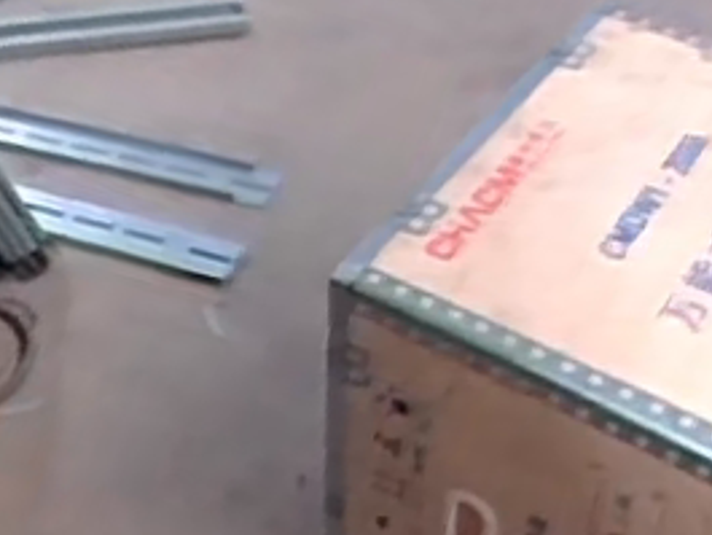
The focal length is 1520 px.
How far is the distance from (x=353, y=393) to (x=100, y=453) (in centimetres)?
53.5

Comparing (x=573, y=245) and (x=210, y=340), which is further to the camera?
(x=210, y=340)

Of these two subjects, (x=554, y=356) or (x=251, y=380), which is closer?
(x=554, y=356)

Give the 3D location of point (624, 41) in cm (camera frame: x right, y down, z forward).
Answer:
(27.9, -23.4, 158.7)

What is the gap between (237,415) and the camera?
5.975 ft

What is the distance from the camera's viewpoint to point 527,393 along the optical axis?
1222mm

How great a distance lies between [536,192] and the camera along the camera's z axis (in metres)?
1.383

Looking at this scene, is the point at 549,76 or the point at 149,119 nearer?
the point at 549,76

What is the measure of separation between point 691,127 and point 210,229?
2.812 feet

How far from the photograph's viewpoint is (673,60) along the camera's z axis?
1580 millimetres

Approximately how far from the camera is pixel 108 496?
1754mm

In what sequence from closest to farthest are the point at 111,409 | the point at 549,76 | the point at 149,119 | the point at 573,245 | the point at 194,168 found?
the point at 573,245 → the point at 549,76 → the point at 111,409 → the point at 194,168 → the point at 149,119

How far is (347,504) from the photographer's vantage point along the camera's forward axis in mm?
1466

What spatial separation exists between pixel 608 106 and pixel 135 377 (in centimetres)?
70.2

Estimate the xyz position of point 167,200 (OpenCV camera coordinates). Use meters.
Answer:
(-0.270, -0.096, 2.189)

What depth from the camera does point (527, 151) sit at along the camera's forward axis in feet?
4.692

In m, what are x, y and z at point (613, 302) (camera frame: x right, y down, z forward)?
(0.214, 0.029, 1.266)

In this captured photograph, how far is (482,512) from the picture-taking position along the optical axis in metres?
1.358

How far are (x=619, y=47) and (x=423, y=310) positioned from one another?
470 millimetres

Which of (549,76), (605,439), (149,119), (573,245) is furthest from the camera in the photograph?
(149,119)

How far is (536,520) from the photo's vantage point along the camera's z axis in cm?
132.1

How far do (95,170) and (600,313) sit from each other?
1.176 m

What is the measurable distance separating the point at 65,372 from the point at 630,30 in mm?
800
